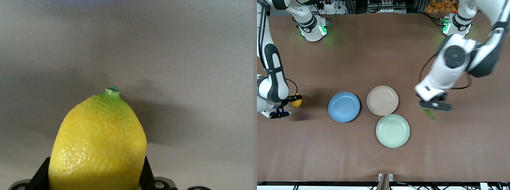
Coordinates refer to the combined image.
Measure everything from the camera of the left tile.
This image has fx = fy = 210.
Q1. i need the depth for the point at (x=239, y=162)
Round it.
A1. Looks like 18 cm.

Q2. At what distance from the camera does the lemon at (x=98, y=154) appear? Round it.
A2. It's about 11 cm away.

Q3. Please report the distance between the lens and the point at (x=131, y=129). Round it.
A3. It's about 12 cm away.

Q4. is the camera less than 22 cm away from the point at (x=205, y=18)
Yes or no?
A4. yes

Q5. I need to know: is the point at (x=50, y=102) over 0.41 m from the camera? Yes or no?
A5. no

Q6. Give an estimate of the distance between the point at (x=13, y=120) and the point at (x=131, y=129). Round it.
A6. The distance is about 13 cm.

